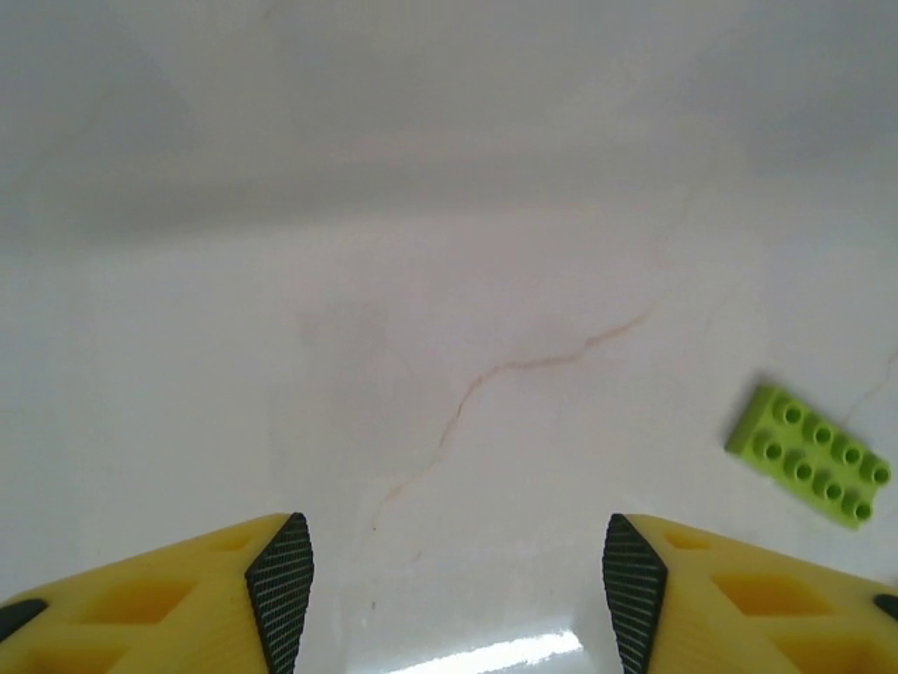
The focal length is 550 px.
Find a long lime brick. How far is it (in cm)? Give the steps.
Position in the image: (810, 457)
Opposite edges: (788, 489), (833, 422)
Size in the image = √((833 - 788)² + (489 - 422)²) = 81 px
Physical size ≈ 3.1 cm
Depth = focal length · physical size / size in the image = 550 · 3.1 / 81 = 21.0 cm
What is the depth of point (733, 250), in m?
0.218
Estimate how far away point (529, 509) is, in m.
0.204
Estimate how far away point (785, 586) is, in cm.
6.8
